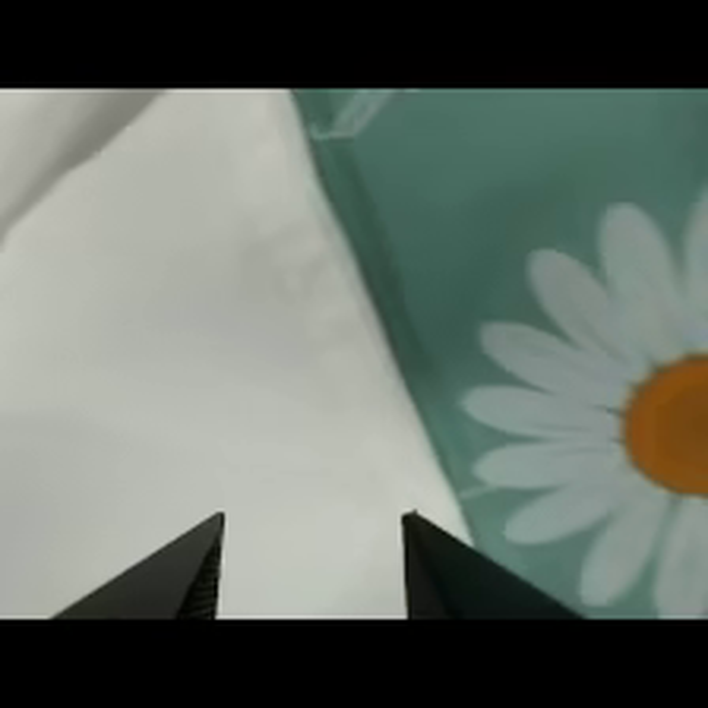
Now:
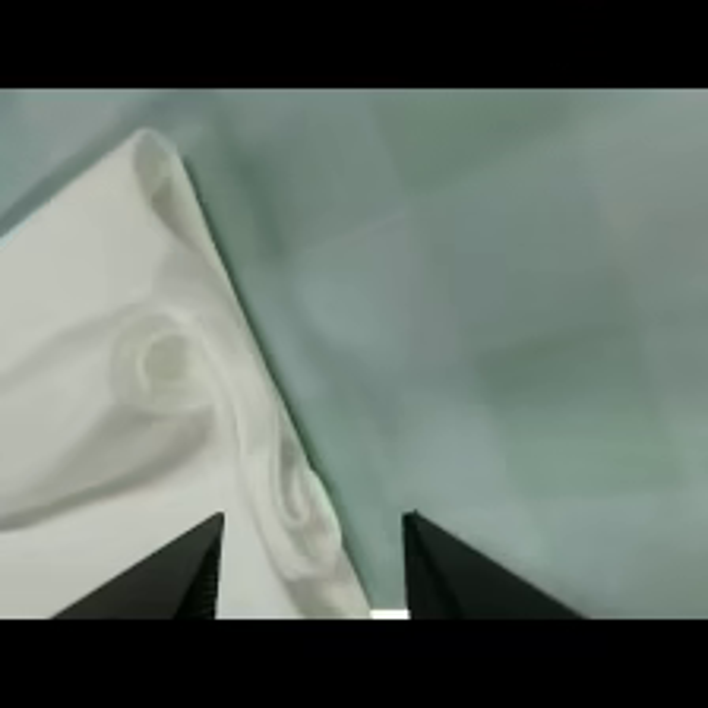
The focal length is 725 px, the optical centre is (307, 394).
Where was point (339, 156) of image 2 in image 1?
out of view
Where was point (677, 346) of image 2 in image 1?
out of view
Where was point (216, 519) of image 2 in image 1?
on the gripper
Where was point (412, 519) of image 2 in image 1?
on the gripper
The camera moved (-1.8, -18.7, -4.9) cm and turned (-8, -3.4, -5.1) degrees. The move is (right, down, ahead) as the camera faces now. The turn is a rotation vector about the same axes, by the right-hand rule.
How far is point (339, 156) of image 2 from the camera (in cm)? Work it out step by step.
In image 1: out of view, so can't triangulate
Depth ≈ 17.8 cm
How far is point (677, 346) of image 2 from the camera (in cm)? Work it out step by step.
In image 1: out of view, so can't triangulate
Depth ≈ 14.9 cm
